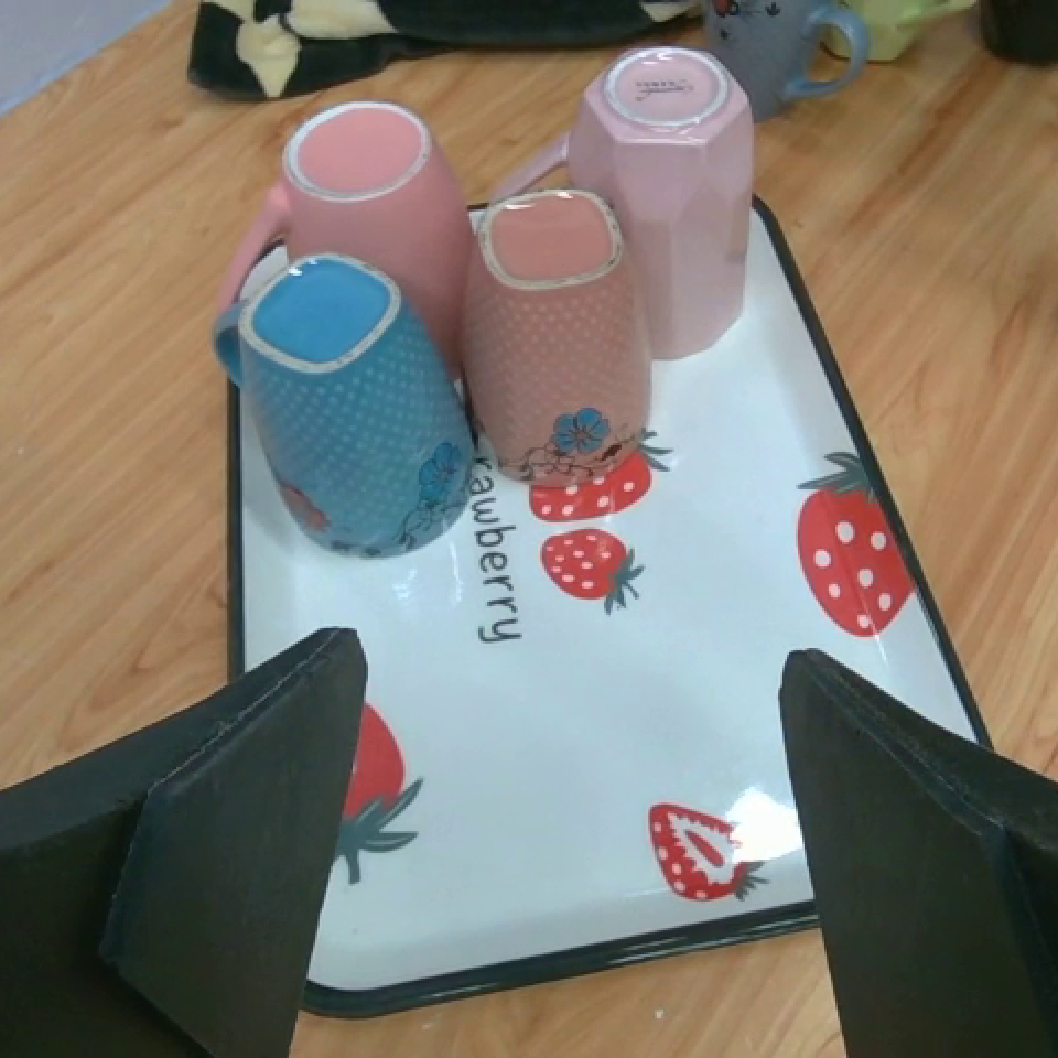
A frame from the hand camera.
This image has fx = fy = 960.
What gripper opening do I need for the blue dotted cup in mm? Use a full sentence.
The real width of the blue dotted cup is roughly 72 mm.
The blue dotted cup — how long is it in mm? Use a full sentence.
In real life, the blue dotted cup is about 118 mm long.
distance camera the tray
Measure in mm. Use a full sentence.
From where the picture was taken, the tray is about 335 mm away.
